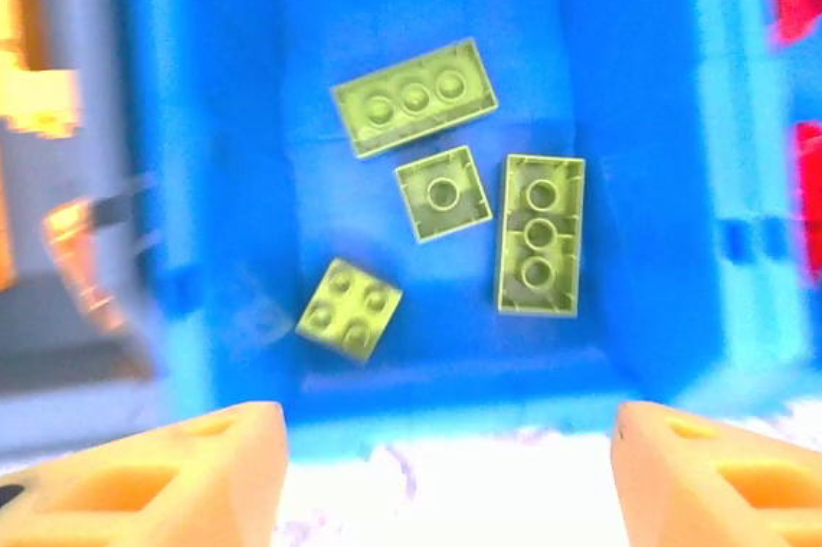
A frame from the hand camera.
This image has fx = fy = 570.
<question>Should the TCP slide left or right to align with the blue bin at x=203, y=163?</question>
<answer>left</answer>
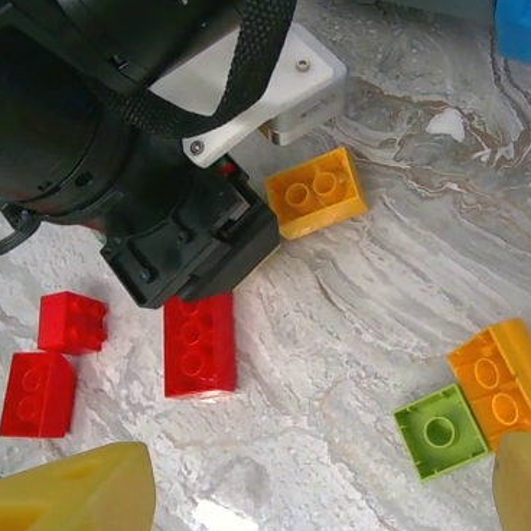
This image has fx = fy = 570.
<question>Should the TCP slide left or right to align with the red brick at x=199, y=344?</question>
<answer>left</answer>
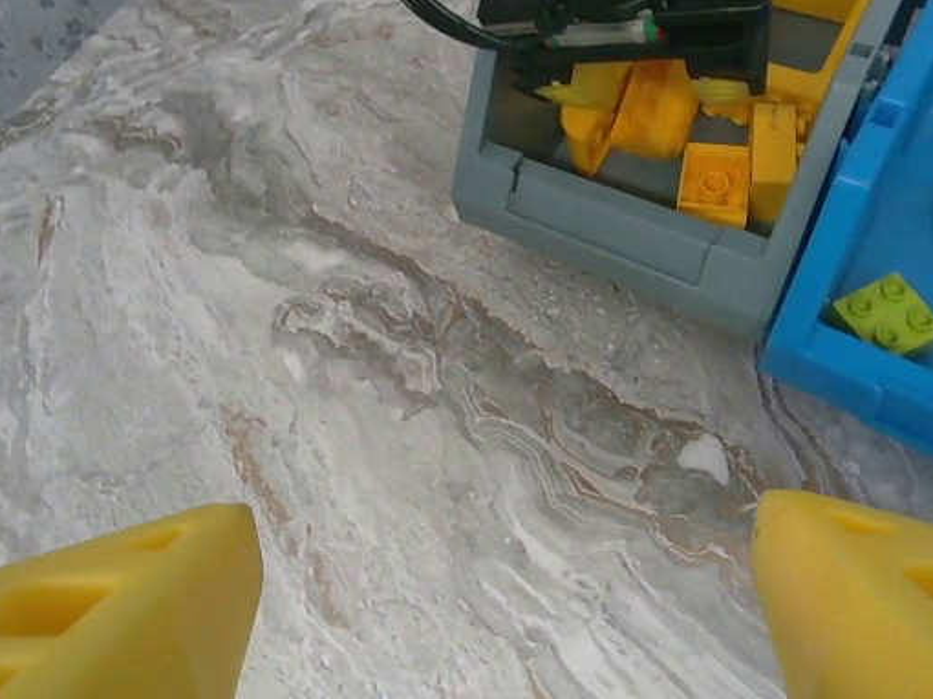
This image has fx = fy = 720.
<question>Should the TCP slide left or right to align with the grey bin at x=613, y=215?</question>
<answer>right</answer>
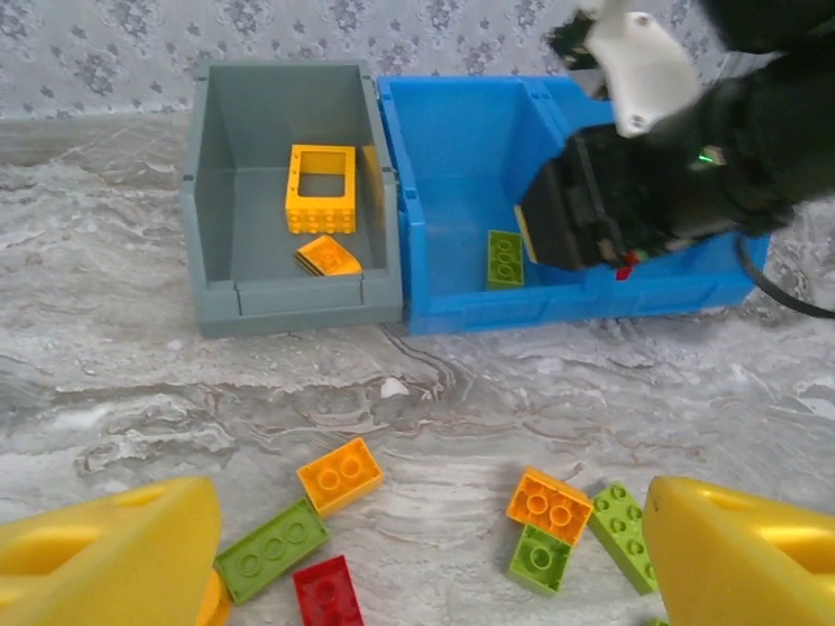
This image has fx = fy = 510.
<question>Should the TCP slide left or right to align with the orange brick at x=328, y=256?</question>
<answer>left</answer>
